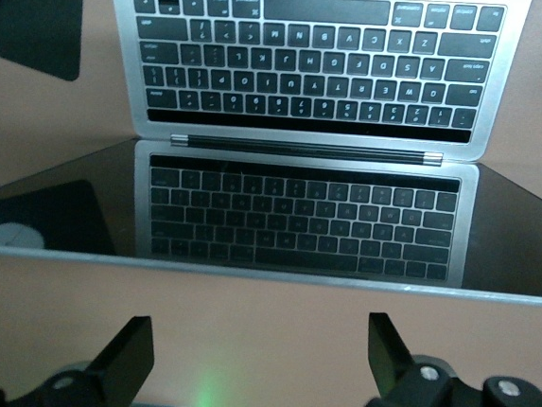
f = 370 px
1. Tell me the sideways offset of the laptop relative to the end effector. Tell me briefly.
3 centimetres right to line up with the laptop.
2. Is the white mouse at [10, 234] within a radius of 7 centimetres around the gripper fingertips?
No.
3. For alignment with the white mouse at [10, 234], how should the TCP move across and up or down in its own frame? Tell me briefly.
You'd move 13 centimetres left and 3 centimetres up.
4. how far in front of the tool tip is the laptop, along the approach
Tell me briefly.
About 14 centimetres.
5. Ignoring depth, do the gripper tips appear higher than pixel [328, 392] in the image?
Yes.
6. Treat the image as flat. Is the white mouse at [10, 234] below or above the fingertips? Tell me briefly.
The white mouse at [10, 234] appears above the fingertips in the image.
